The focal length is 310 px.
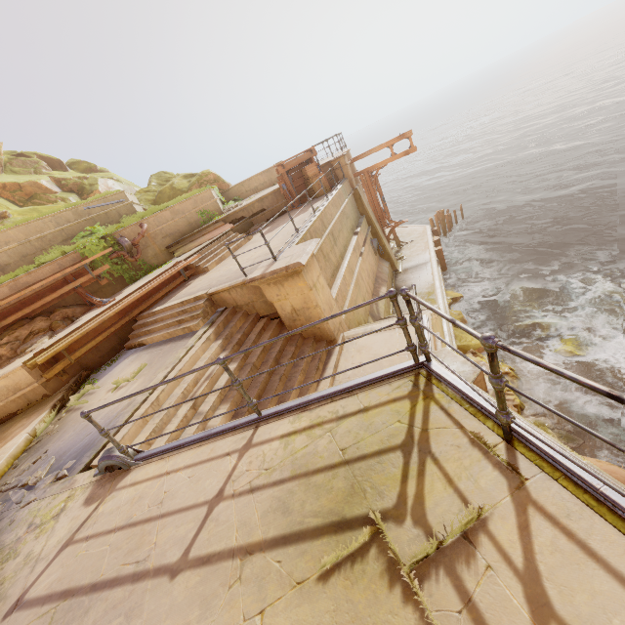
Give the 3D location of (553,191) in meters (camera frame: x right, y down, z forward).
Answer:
(18.58, -9.31, 24.12)

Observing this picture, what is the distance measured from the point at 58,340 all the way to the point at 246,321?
5009mm

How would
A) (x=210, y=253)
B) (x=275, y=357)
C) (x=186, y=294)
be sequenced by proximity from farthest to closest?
(x=210, y=253) > (x=186, y=294) > (x=275, y=357)

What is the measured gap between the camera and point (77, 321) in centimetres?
995

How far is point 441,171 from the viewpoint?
45844 millimetres

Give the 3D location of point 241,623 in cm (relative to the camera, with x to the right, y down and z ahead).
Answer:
(-50, 219, 221)

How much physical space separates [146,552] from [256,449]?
1.34m

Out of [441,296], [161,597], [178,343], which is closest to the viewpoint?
[161,597]

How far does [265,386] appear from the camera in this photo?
6656 millimetres

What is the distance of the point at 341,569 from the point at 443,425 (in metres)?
1.41

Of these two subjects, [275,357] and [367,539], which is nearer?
[367,539]

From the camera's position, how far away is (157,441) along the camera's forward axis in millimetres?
5406

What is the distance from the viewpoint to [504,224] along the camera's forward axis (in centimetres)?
2311

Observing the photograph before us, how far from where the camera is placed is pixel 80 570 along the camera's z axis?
10.5ft

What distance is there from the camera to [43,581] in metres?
3.29

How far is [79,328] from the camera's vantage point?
872 centimetres

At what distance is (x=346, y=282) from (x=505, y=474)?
368 inches

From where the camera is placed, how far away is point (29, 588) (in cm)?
329

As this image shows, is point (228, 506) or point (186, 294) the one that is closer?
point (228, 506)

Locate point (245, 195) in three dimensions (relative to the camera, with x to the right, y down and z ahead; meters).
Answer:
(-4.37, -7.62, 20.41)

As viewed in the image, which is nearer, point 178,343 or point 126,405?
point 126,405

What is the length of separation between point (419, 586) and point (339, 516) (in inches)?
29.0

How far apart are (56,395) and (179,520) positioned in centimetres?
693
